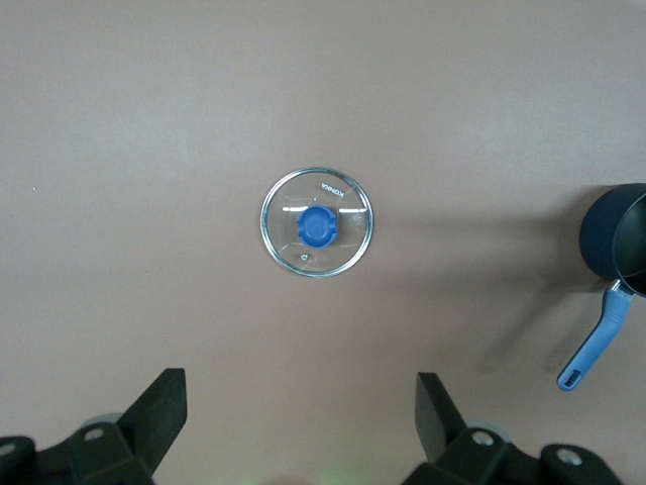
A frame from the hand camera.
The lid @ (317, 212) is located 405 millimeters from the end effector's fingertips.
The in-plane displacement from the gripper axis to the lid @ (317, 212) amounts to 3 millimeters to the left and 76 millimeters up.
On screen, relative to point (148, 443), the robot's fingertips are higher.
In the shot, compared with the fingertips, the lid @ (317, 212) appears higher.
